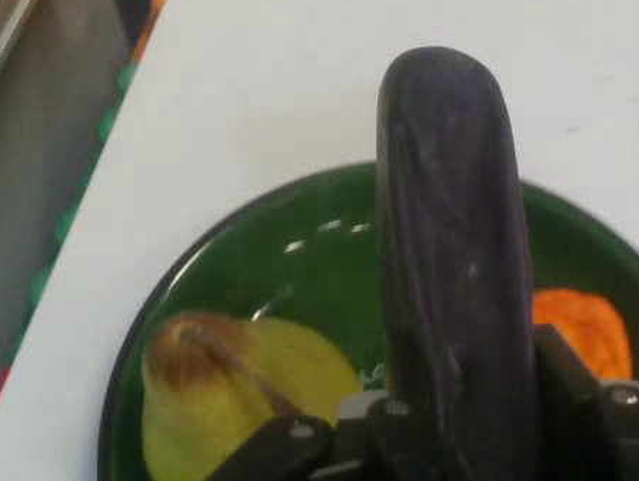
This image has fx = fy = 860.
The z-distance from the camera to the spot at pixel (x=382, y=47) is 449 mm.
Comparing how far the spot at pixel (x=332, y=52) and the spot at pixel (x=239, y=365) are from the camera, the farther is the spot at pixel (x=332, y=52).
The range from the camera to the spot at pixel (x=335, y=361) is 302 mm.
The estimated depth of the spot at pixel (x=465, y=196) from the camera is 181 mm.
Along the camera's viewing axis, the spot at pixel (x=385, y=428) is 126 mm out.
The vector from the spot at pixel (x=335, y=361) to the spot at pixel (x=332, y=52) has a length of 204 mm.
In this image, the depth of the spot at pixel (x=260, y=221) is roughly 365 mm.
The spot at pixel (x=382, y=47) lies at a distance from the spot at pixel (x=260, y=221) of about 137 mm.
